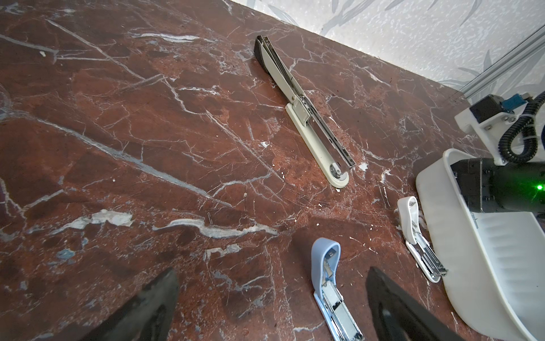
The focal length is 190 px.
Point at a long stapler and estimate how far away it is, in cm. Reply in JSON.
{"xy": [333, 159], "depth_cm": 27.6}
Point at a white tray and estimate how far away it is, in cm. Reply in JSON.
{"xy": [491, 286], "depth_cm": 22.1}
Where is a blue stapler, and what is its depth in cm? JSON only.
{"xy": [343, 328], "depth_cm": 18.4}
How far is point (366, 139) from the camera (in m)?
0.359
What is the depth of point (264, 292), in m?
0.189
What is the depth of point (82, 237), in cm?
16.3
